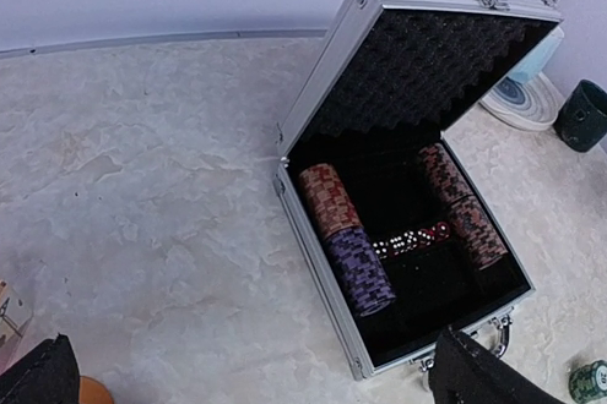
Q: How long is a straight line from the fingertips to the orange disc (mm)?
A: 245mm.
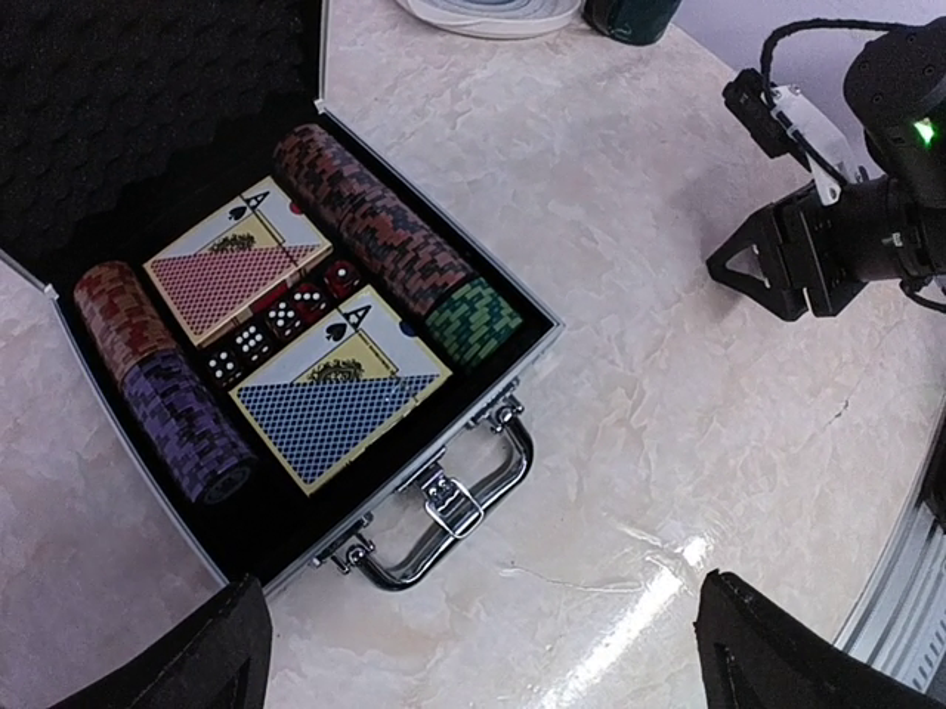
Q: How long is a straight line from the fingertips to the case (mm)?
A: 263mm.
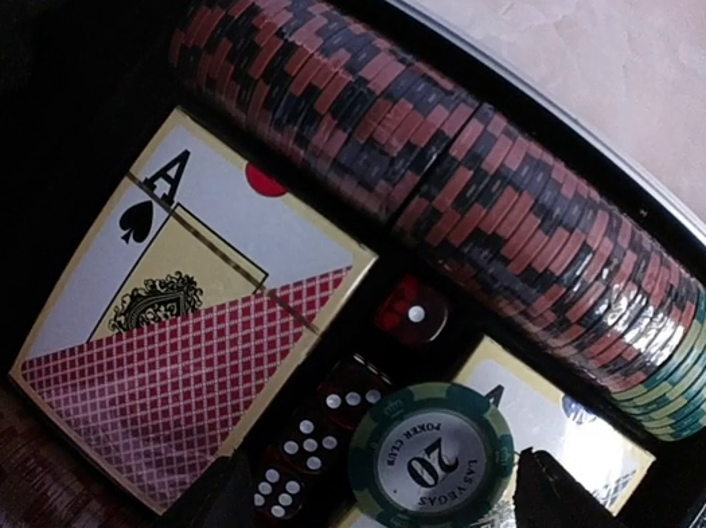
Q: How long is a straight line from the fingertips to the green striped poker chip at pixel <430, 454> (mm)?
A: 15mm.
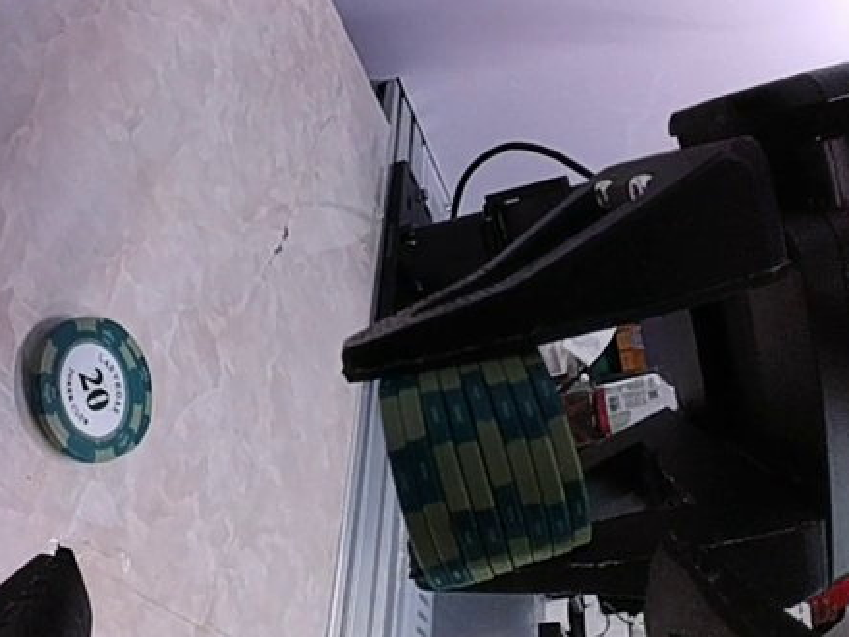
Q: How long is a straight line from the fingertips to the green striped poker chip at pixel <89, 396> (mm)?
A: 106mm.
